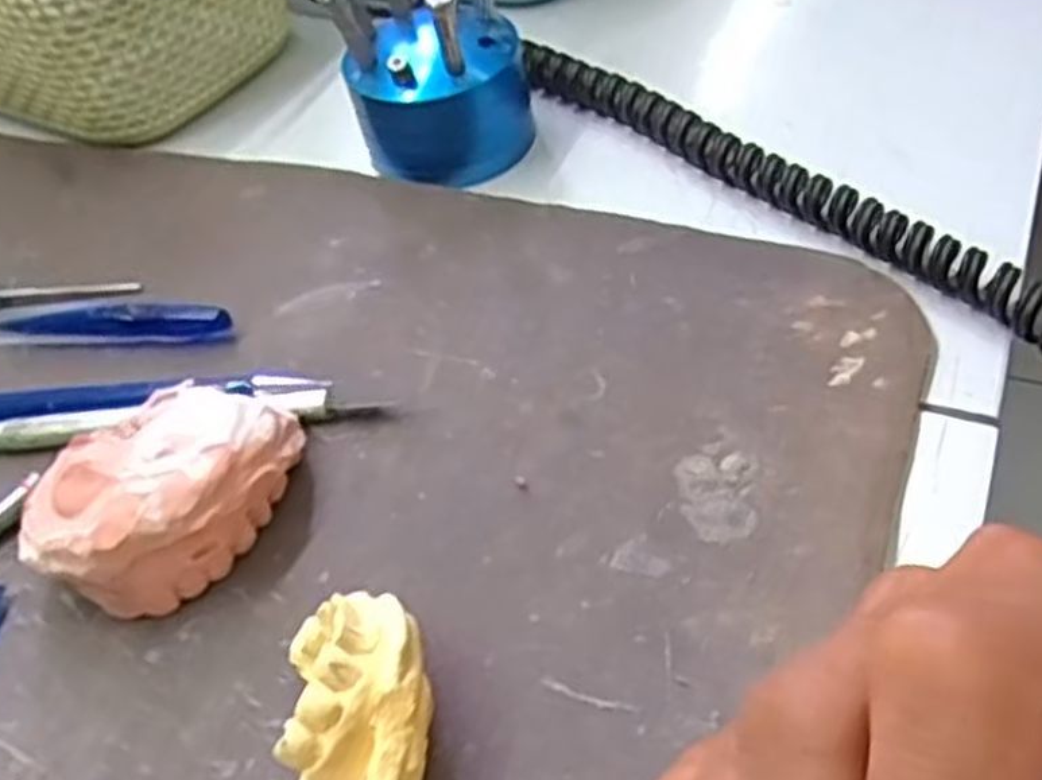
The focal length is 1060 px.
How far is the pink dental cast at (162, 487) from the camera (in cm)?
25.2
